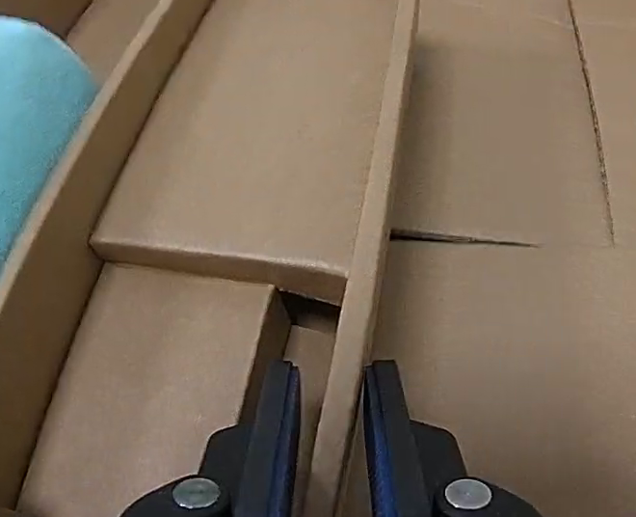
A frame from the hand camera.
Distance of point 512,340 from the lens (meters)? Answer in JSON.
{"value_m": 0.180}
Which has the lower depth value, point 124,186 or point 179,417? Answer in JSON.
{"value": "point 179,417"}
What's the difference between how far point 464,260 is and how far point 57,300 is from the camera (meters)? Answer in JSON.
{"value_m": 0.046}
